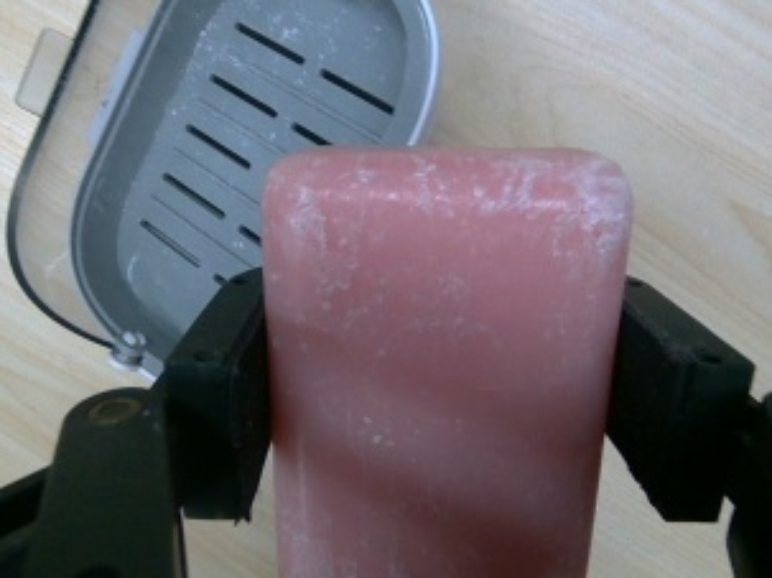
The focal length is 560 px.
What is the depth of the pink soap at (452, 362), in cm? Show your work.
Actual span ≈ 4.8 cm
Edge pixels: (271, 362), (610, 362)
Apparent span = 610 − 271 = 339 px
Depth = focal length × actual span ÷ apparent span = 560 × 4.8 ÷ 339 = 7.9 cm
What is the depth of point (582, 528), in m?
0.082
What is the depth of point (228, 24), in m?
0.160
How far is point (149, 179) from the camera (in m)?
0.171
